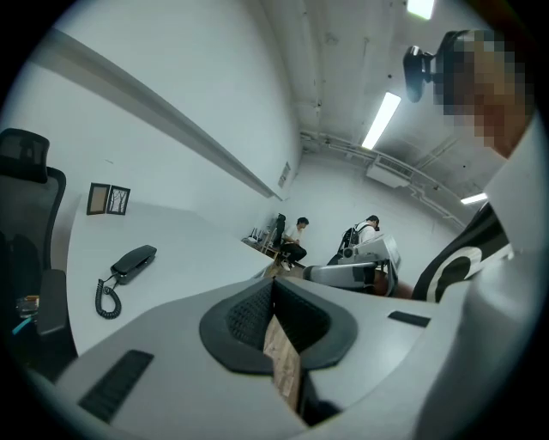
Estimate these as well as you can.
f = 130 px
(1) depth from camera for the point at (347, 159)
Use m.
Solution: 3.026 metres
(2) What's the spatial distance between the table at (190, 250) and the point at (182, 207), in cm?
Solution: 75.7 centimetres
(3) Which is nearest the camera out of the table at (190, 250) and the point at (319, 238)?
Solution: The table at (190, 250)
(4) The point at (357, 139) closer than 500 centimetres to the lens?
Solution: Yes
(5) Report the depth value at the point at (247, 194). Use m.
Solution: 2.056 metres
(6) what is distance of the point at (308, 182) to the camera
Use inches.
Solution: 131.6 inches
